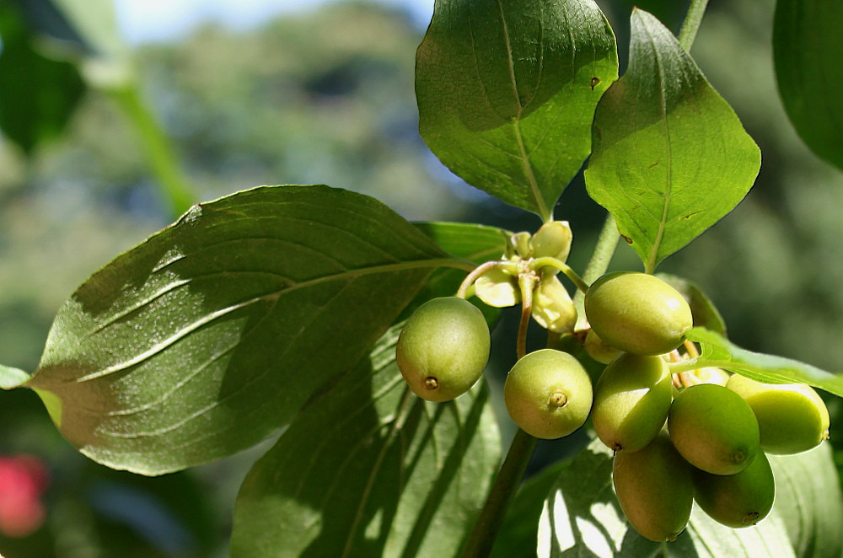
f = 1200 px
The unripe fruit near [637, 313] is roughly 0.4 in across.
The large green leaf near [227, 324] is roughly 1.3 in across.
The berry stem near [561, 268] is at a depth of 6.8 in.
